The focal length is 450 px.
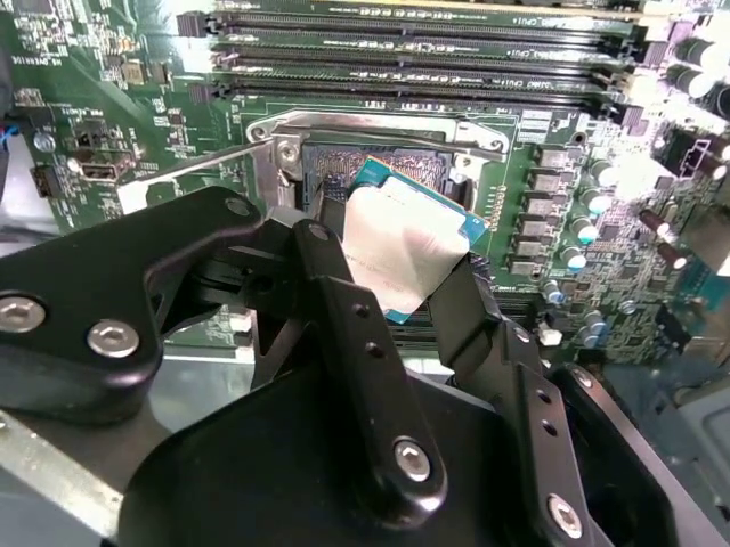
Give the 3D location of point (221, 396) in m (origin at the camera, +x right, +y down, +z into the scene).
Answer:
(-0.069, 0.062, 0.222)

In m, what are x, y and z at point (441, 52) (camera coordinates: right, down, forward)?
(0.028, -0.077, 0.158)

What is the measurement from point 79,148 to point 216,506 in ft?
0.568

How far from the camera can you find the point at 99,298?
0.066m

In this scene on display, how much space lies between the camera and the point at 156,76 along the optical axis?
16.6cm

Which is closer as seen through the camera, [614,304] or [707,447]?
[707,447]

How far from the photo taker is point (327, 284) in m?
0.089

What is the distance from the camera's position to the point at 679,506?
8.2cm

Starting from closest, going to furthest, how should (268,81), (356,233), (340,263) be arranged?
(340,263) → (356,233) → (268,81)

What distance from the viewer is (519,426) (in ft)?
0.266

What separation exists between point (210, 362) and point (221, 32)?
160mm

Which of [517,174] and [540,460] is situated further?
[517,174]

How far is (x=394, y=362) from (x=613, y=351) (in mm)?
210

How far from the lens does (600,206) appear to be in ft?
0.601

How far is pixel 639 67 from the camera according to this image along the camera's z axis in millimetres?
149

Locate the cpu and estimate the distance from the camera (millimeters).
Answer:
(405, 244), 146 millimeters

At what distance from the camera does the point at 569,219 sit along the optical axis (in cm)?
19.6

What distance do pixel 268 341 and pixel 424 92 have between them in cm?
11.0

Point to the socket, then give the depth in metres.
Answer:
[335,165], 0.180 metres
